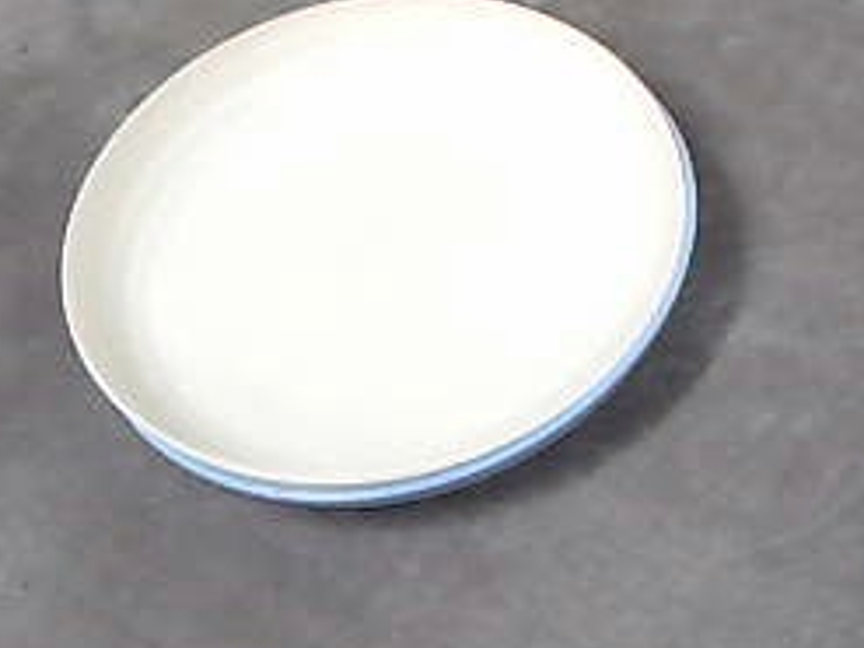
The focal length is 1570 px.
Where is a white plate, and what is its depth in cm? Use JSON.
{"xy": [376, 246], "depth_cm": 52.5}
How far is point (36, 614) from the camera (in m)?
0.493
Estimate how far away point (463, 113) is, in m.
0.543
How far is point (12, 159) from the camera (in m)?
0.624
